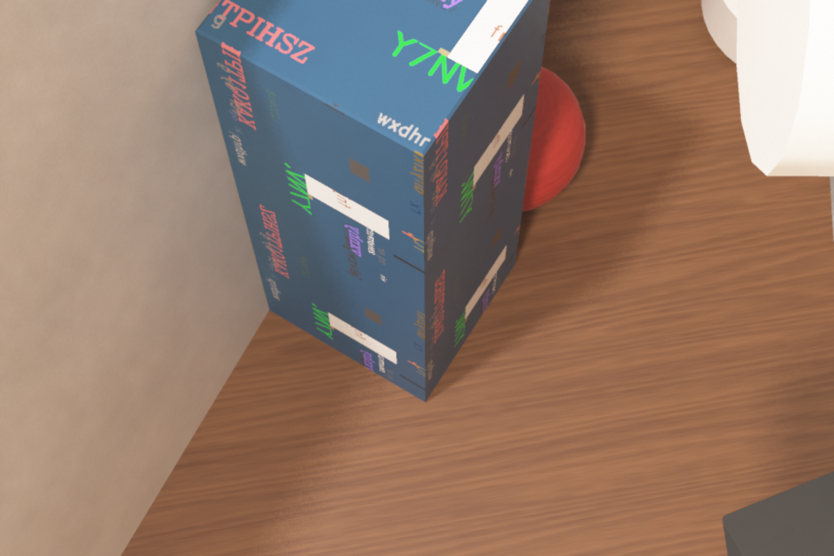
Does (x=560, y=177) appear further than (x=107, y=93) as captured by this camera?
Yes

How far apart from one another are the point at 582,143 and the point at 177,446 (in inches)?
7.47

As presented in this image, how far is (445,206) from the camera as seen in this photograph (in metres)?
0.431

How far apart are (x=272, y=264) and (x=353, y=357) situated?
0.197 feet

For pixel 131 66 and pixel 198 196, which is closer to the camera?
pixel 131 66

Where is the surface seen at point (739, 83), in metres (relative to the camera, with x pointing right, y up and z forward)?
(0.062, 0.037, 0.288)

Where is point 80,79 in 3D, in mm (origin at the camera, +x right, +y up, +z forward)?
(-78, 46, 349)

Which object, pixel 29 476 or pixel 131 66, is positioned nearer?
pixel 131 66

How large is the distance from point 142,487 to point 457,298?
0.431ft

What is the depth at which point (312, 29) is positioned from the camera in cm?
39.5

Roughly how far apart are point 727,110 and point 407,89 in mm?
262

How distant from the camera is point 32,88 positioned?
33.0cm

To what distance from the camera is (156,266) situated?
1.472 ft

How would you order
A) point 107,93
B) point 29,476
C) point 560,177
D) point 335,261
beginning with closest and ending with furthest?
1. point 107,93
2. point 29,476
3. point 335,261
4. point 560,177

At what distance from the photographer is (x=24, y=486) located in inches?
16.91

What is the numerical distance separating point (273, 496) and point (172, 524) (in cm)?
3.8

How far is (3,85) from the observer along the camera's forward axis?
0.318 metres

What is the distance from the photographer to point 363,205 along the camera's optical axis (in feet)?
1.420

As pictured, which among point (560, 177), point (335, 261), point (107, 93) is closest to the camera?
point (107, 93)

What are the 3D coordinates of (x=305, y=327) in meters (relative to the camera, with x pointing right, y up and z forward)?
(-0.043, -0.019, 0.574)

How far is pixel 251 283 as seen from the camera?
54.5 cm

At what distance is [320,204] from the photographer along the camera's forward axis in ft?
1.484

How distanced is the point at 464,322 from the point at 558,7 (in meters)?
0.160
